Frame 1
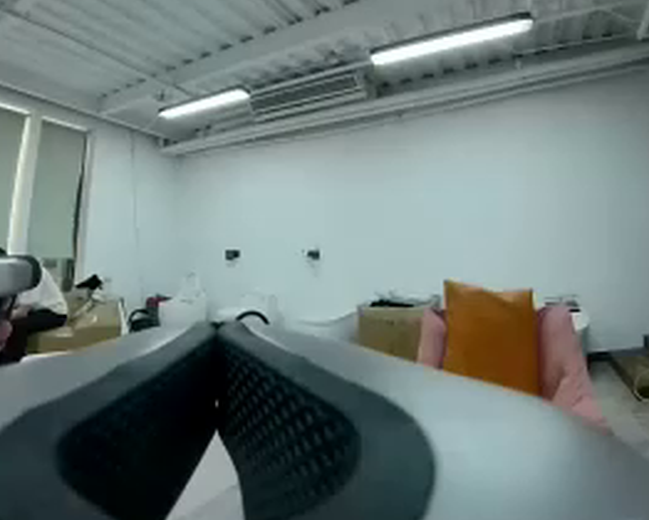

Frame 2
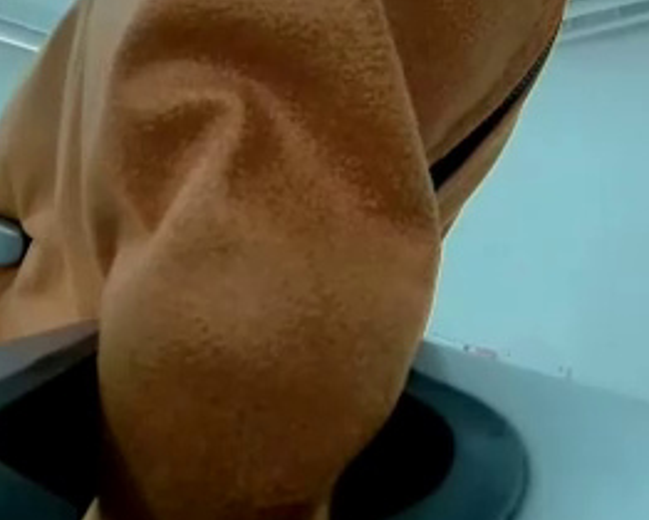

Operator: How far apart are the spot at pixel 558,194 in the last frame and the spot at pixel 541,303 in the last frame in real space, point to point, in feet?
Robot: 2.1 ft
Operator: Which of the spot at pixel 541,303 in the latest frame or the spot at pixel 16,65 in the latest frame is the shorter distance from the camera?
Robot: The spot at pixel 541,303 in the latest frame
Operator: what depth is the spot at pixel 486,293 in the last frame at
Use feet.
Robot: 8.0 ft
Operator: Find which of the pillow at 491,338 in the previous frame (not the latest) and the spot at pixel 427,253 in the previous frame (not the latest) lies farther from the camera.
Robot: The spot at pixel 427,253 in the previous frame (not the latest)
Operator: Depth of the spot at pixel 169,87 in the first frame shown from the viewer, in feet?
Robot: 10.5 ft
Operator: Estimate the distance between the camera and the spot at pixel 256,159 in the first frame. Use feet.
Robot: 15.6 ft
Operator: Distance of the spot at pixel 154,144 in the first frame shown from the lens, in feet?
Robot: 15.8 ft
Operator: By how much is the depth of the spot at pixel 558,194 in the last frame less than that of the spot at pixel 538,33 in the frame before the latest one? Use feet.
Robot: 2.7 ft
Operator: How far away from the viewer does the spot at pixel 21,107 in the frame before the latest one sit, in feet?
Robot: 10.0 ft
